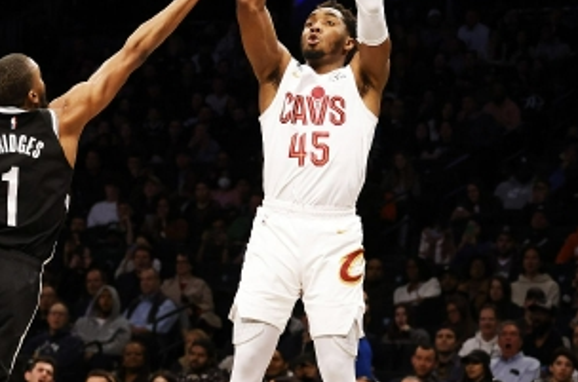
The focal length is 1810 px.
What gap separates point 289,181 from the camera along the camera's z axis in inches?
334

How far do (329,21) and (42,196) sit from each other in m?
1.72

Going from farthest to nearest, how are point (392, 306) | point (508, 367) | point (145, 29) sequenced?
1. point (392, 306)
2. point (508, 367)
3. point (145, 29)

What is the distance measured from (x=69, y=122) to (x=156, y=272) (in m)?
9.59

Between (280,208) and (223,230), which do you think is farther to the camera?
(223,230)

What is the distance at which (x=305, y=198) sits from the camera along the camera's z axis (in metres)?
8.50

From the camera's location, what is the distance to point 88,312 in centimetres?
1709

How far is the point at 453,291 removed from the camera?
16429 millimetres

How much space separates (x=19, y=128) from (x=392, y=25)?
14687 mm

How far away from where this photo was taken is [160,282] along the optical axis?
17718 millimetres

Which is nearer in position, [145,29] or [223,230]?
[145,29]

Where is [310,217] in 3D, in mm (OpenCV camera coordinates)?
(102, 125, 8488)

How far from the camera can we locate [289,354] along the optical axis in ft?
51.7

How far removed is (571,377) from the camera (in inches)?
552

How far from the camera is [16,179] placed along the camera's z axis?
309 inches

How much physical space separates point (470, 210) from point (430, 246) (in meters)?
0.80

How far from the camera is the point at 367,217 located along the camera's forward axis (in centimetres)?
1918

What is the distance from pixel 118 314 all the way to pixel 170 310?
1.60ft

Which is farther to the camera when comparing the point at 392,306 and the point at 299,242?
the point at 392,306

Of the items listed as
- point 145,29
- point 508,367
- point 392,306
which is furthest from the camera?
point 392,306

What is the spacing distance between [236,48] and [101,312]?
281 inches

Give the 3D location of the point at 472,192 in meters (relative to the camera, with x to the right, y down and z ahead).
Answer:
(1.87, 0.02, 18.62)

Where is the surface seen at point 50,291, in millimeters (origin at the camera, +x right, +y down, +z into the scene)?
(-2229, 942, 16861)
